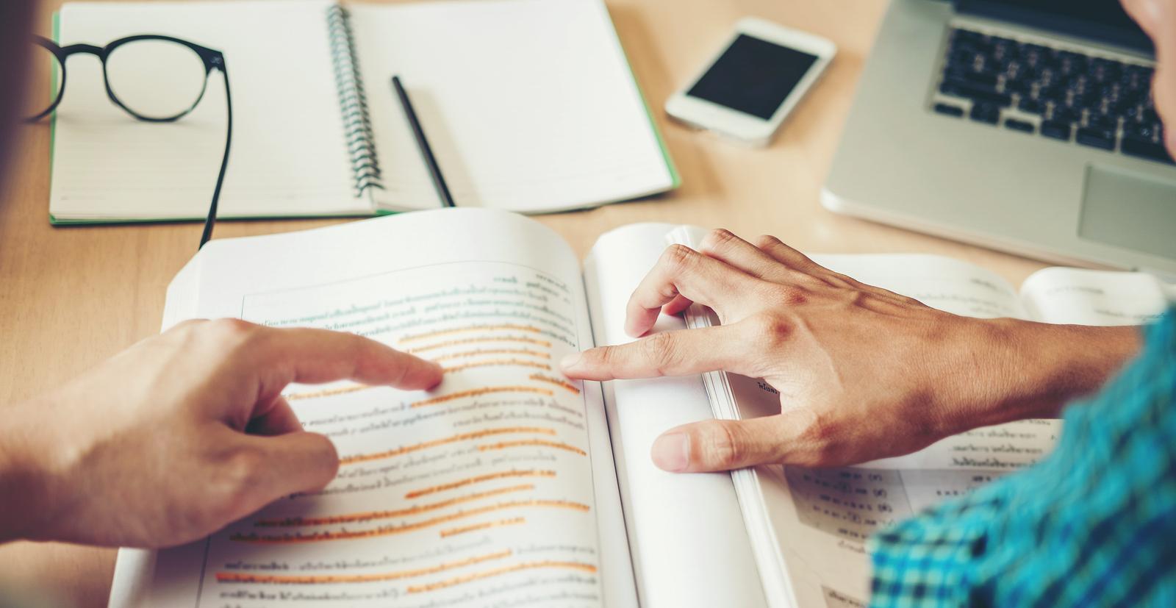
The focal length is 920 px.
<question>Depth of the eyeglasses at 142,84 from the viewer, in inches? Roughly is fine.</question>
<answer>roughly 22 inches</answer>
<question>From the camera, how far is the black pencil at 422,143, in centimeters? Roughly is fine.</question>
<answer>roughly 53 centimeters</answer>
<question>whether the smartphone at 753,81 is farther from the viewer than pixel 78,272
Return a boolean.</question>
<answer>true</answer>
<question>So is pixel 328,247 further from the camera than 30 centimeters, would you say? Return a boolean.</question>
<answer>true</answer>
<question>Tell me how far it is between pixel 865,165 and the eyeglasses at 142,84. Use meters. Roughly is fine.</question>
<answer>roughly 0.43 meters</answer>
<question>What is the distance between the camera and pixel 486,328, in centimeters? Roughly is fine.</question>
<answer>roughly 42 centimeters</answer>
